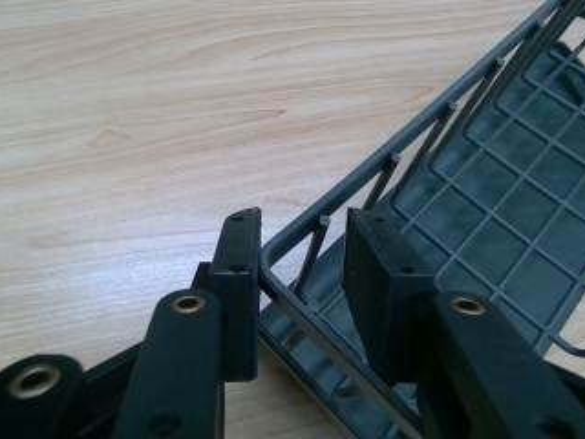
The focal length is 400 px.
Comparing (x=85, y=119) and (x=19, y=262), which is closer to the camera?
(x=19, y=262)

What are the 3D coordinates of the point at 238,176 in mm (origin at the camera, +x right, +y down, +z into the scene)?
(-30, -23, 215)

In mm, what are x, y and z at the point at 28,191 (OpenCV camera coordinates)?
(-137, -15, 195)

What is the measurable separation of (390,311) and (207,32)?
0.25m

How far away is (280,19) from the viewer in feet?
0.91

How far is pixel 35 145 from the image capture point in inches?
8.20

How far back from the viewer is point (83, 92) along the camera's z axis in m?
0.23

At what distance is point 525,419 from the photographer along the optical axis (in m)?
0.05

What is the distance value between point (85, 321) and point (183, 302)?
12.9cm

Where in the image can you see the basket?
[509,172]

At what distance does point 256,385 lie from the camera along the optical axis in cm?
16.9

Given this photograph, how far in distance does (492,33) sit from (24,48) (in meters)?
0.32

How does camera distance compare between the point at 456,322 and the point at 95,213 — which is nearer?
the point at 456,322

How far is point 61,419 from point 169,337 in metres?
0.02

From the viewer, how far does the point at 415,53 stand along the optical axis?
0.28 metres

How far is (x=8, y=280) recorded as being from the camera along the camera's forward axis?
0.17 meters

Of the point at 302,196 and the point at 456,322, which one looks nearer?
the point at 456,322

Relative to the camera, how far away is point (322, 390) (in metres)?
0.12
